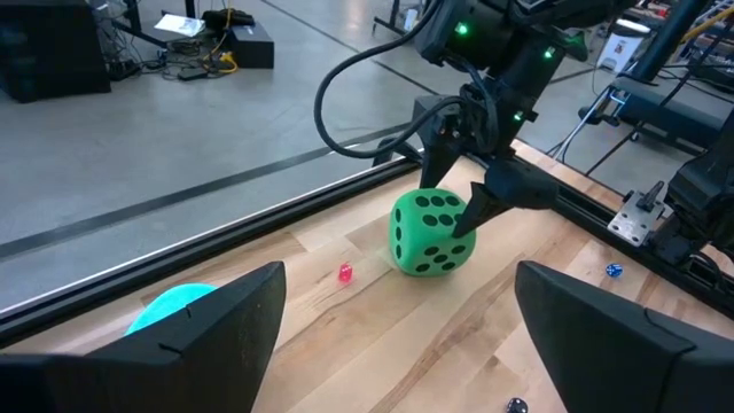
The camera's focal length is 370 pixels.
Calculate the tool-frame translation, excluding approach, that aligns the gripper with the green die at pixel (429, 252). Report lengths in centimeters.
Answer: 5.4 centimeters to the right, 13.0 centimeters down
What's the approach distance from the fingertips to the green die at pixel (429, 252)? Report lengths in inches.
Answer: 10.8 inches
